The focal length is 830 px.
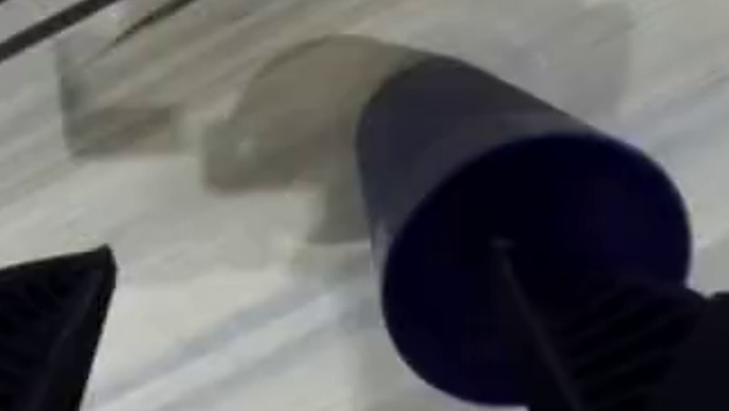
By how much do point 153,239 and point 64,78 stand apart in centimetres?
6.6

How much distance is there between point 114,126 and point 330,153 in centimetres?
7.5

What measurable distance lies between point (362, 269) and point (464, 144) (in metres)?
0.128

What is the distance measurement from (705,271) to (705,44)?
0.094 m

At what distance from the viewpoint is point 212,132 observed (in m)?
0.281

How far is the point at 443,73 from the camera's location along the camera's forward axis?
0.869ft

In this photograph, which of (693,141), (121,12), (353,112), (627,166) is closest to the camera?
(627,166)

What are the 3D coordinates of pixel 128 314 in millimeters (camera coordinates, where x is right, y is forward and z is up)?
(-89, 304, -41)

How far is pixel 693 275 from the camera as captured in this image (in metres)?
0.343

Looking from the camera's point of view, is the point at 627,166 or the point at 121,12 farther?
the point at 121,12

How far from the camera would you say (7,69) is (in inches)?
10.16

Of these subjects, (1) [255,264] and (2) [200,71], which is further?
(1) [255,264]

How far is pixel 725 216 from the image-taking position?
33.4cm

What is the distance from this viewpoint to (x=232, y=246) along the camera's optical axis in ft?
0.986

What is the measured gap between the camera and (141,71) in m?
0.268

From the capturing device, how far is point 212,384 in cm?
32.4

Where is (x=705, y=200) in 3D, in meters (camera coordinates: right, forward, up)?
(0.129, 0.329, 0.002)
